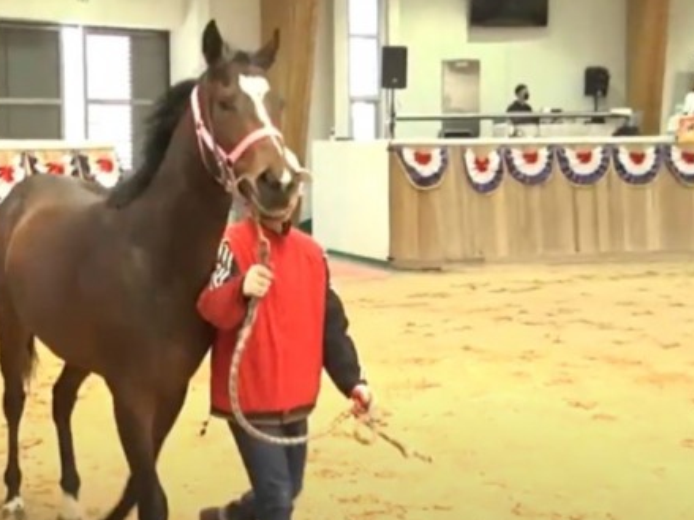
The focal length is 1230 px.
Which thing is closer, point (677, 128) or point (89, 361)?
point (89, 361)

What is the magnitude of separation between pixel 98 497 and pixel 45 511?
0.63 feet

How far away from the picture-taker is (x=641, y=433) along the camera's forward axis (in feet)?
16.1

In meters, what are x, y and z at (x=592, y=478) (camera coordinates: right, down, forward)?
(0.85, 0.75, 4.26)

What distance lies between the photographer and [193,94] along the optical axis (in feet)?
9.41

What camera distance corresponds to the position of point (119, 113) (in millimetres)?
14522

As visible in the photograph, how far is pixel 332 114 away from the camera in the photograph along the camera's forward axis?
1563cm

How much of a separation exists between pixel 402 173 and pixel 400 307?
8.35ft

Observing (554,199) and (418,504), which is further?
(554,199)

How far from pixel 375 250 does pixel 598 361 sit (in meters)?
5.18

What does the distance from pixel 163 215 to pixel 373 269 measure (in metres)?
8.40

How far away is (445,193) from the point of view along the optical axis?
1124 cm

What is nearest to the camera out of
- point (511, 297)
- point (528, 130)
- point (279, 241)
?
point (279, 241)

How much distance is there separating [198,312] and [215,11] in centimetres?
1220

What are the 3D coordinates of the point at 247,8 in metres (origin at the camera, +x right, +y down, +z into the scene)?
(-1.20, -3.04, 14.94)

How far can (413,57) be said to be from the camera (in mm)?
16313

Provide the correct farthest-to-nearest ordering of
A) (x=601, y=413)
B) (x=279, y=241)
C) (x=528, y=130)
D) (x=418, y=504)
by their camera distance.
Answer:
(x=528, y=130)
(x=601, y=413)
(x=418, y=504)
(x=279, y=241)

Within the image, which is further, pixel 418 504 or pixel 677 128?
pixel 677 128

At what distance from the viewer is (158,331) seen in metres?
2.91

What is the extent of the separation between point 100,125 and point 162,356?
1183 cm

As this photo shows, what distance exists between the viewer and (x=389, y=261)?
11318 mm

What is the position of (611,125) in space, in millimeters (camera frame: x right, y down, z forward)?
(3282, -1670, 15331)

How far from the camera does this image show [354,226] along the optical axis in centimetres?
1204
